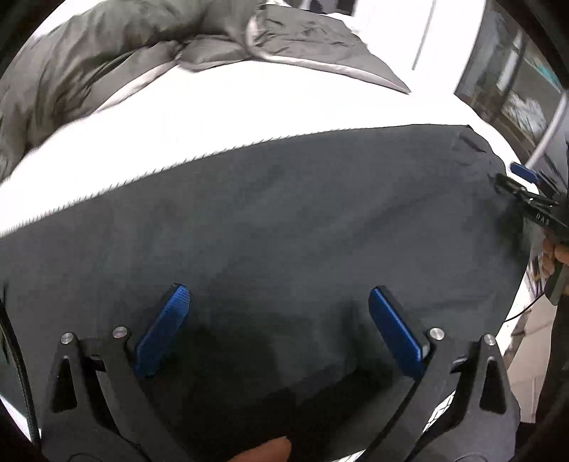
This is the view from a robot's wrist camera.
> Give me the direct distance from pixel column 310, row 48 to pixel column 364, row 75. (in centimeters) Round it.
16
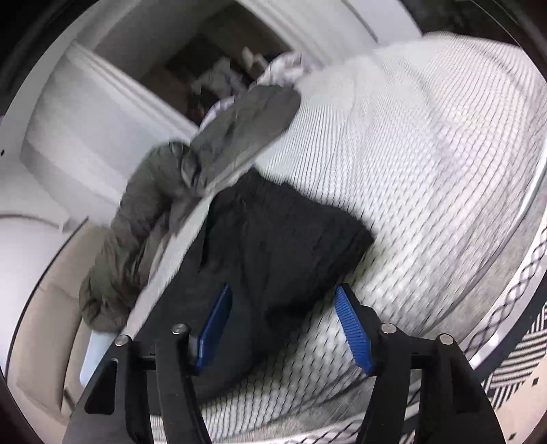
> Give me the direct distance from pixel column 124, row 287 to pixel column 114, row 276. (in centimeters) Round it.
7
